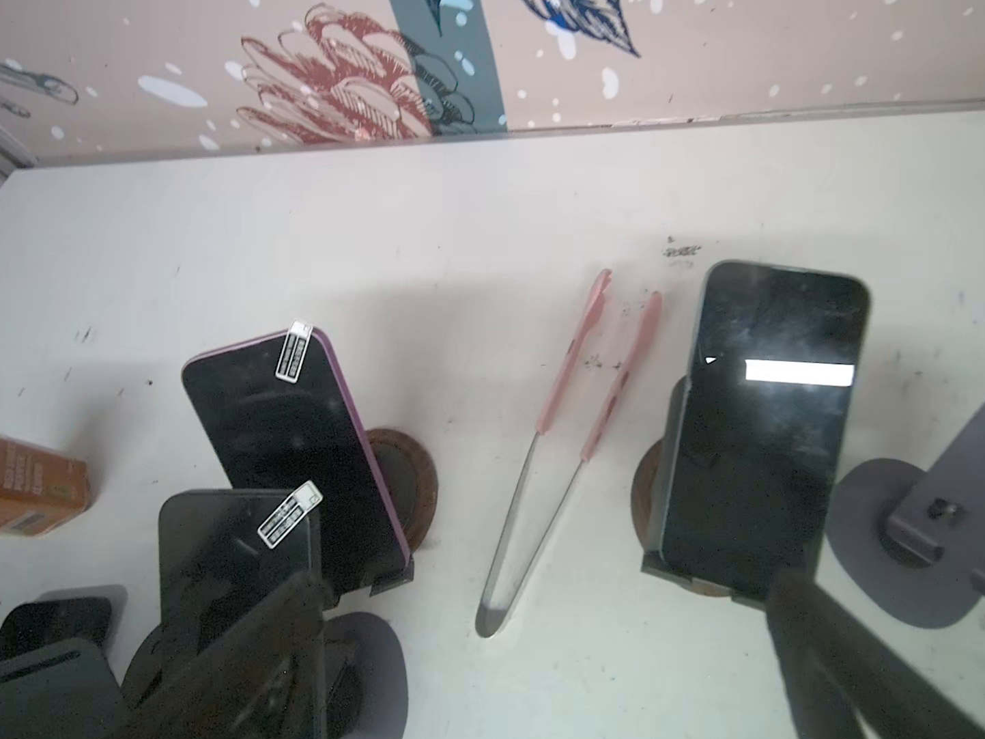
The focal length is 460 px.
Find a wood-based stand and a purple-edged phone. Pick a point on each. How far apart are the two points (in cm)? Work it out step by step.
Wood-based stand: pixel (417, 489), depth ≈ 30.8 cm
Purple-edged phone: pixel (293, 439), depth ≈ 23.7 cm
Gap across the image ≈ 6.4 cm
Depth gap = 30.8 − 23.7 = 7.1 cm
Total distance = √(gap across the image² + depth gap²) = √(6.4² + 7.1²) = 9.6 cm
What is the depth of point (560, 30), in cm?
43.1
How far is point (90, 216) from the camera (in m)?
0.495
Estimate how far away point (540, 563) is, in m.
0.288
